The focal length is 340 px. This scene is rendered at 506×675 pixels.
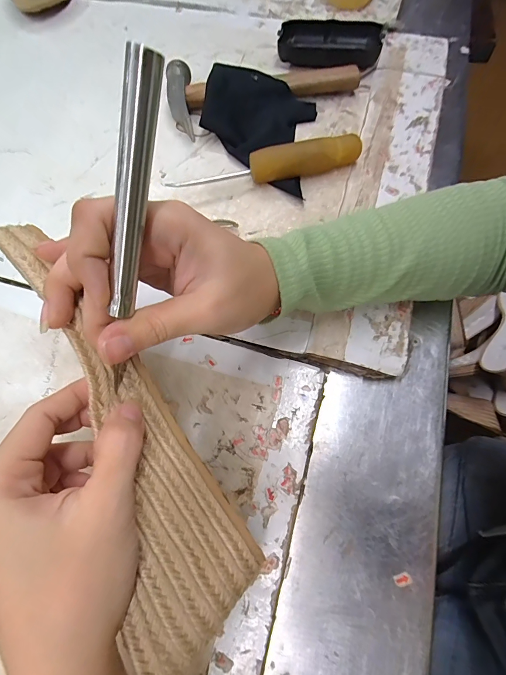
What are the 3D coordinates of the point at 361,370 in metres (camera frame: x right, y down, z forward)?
(0.082, 0.025, 0.259)

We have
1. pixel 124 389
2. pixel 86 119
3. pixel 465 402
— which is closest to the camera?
pixel 124 389

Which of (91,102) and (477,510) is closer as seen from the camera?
(477,510)

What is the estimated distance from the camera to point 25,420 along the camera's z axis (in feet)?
0.535

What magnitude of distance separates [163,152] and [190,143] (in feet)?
0.094

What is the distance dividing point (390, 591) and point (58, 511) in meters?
0.198

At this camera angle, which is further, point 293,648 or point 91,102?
point 91,102

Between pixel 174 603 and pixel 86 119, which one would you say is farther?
pixel 86 119

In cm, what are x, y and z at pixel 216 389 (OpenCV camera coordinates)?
(-2.7, 3.8, 25.3)

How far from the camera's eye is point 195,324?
16.9 cm

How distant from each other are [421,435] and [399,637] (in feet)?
0.397

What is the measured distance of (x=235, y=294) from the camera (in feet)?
0.569

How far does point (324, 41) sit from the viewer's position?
0.391 meters

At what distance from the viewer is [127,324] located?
0.160m

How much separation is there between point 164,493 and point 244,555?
0.052 metres

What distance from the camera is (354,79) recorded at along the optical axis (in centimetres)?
35.5

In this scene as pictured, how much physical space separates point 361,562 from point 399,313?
0.578 feet

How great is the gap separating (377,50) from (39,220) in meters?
0.392

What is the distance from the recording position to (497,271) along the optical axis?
245 millimetres

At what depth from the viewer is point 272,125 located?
35.1 centimetres

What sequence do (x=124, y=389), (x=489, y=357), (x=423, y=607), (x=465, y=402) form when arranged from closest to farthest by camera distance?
(x=124, y=389) → (x=423, y=607) → (x=489, y=357) → (x=465, y=402)

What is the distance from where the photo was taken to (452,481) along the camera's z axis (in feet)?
1.193

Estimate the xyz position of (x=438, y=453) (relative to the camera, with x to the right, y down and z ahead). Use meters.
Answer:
(0.132, 0.082, 0.244)
